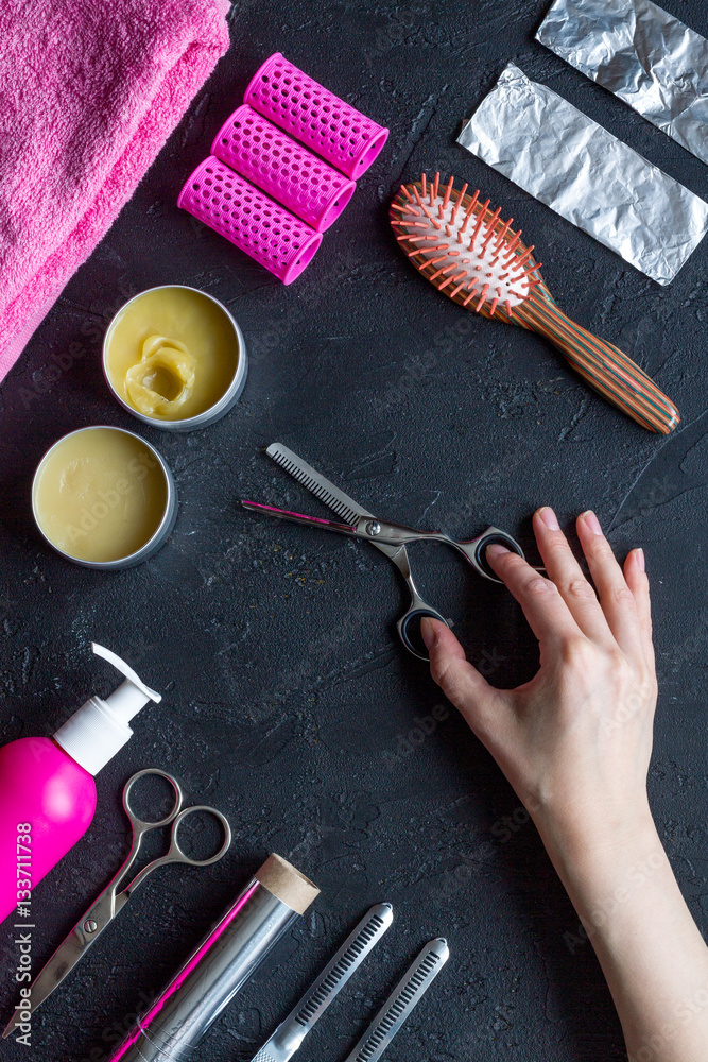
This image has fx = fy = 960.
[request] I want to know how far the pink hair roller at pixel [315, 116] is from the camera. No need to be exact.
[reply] 19in
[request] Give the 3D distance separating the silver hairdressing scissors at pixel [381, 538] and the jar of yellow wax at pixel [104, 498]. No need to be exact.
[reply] 5in
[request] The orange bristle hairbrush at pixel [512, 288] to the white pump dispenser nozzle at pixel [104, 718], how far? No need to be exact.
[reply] 11in
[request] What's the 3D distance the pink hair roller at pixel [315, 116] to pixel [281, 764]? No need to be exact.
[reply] 13in
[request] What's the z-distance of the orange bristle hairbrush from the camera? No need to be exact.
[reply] 19in
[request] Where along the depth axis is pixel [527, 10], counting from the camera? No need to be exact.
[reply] 20in
